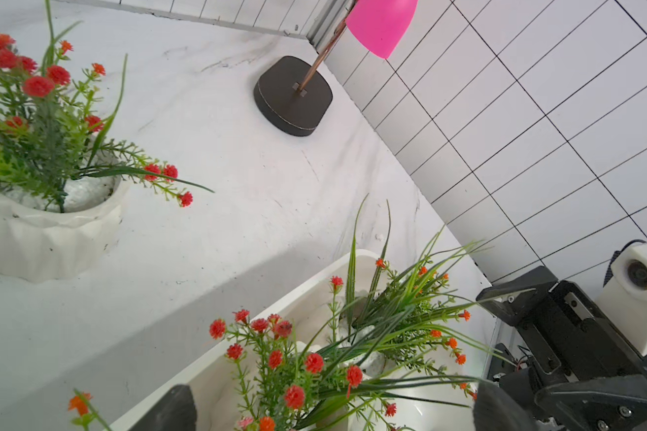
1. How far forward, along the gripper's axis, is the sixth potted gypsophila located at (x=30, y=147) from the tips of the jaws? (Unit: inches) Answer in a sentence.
Looking down the gripper's axis, the fingertips are behind the sixth potted gypsophila located at (x=30, y=147) by 3.8 inches.
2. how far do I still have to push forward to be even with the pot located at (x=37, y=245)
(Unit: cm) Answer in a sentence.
For the fingertips to be even with the pot located at (x=37, y=245), the arm must advance 11.7 centimeters.
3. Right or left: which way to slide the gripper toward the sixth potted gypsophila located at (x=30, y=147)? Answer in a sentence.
The sixth potted gypsophila located at (x=30, y=147) lies to the gripper's left.
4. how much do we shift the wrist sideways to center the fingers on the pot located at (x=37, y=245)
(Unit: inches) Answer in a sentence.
Measured sideways from the fingers, the position of the pot located at (x=37, y=245) is 7.3 inches to the left.
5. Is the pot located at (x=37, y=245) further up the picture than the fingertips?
Yes.
